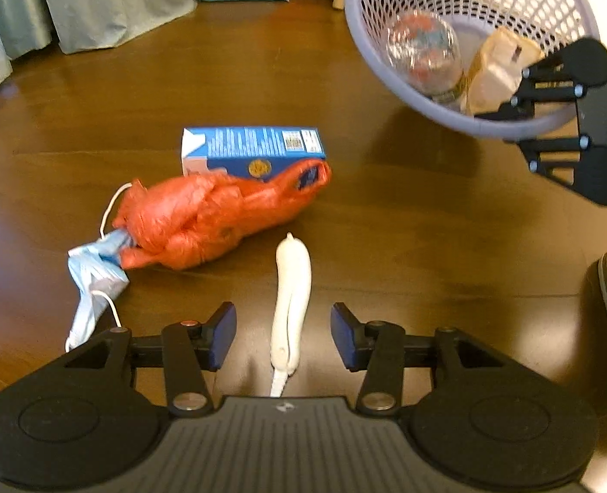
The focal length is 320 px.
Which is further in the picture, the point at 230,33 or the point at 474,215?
the point at 230,33

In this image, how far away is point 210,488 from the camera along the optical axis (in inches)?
1.53

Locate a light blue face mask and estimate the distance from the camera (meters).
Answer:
(93, 276), 0.216 meters

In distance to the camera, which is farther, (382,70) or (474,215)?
(474,215)

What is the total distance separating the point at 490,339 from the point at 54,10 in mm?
973

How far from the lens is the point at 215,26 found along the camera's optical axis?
0.544m

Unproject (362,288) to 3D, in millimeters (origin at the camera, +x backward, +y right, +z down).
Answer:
(-259, 48, 34)

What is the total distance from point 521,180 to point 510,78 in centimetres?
17.5

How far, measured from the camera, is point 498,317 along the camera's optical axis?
0.248 metres

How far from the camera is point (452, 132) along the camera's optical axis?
0.389m

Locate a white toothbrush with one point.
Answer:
(290, 302)

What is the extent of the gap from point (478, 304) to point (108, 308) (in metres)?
0.321

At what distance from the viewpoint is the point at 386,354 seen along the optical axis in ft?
0.271

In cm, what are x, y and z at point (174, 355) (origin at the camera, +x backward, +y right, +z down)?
(-7.8, -3.4, 3.0)

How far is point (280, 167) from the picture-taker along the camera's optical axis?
266mm

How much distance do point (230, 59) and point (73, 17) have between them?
0.438 m

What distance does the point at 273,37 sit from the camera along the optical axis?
510 mm

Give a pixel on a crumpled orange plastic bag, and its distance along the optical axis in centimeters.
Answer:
(215,220), 23.3 centimeters

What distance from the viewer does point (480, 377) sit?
6.5 cm

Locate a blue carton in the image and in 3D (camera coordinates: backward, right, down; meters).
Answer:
(252, 151), at (-0.256, -0.042, -0.078)

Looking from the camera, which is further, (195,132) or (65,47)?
(65,47)
